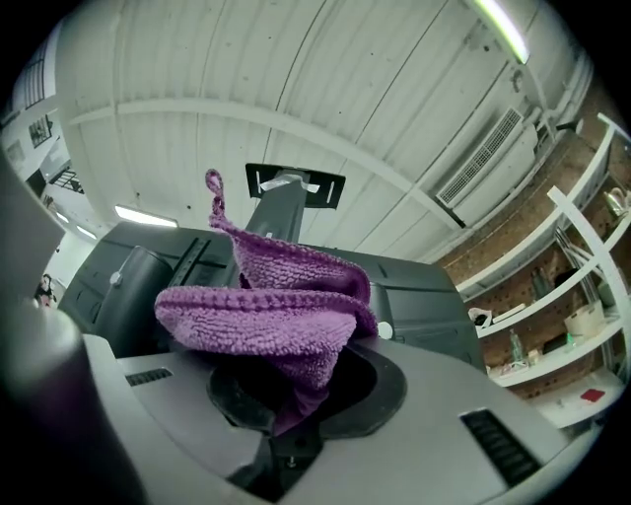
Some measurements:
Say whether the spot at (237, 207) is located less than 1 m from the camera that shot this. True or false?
false
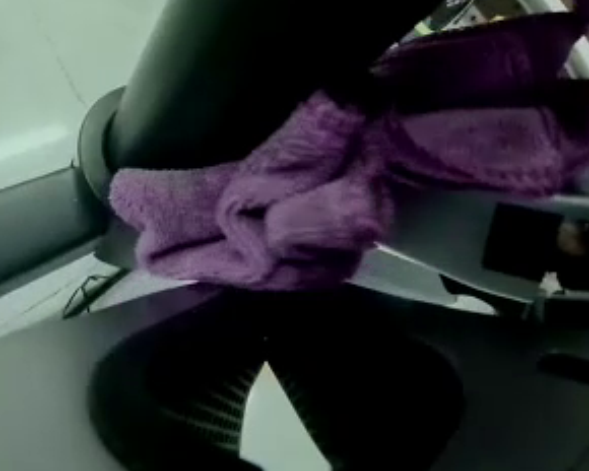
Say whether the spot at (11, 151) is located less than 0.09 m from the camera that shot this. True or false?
false
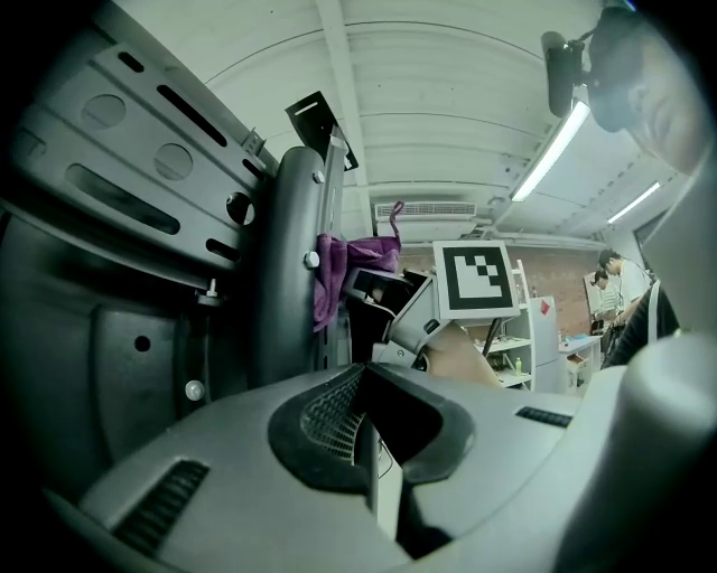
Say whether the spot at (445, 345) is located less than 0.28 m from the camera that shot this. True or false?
true
